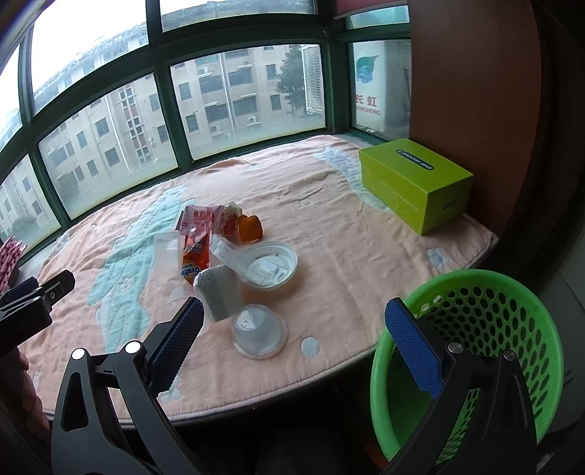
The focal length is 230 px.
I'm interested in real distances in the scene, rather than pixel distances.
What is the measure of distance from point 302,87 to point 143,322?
0.887 m

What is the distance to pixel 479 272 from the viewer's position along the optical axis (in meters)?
0.217

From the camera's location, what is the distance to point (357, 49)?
78.0 centimetres

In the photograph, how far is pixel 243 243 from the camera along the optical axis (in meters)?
0.385

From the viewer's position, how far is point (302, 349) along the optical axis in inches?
9.12

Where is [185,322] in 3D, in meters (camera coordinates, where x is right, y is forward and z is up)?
(-0.049, 0.088, -0.039)

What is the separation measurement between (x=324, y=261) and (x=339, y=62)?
2.595ft

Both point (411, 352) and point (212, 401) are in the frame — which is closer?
point (411, 352)

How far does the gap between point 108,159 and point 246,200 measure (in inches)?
23.92

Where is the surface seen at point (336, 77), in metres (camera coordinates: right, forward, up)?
(0.162, 0.706, 0.616)

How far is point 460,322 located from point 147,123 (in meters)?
0.972

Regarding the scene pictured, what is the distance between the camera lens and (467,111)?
0.910ft

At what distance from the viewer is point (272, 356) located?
228 millimetres

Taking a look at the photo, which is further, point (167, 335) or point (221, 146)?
point (221, 146)

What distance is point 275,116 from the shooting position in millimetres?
772

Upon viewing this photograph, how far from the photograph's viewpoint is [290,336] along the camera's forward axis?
0.807 feet

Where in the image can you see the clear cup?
(259, 334)

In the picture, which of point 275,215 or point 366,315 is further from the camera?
point 275,215
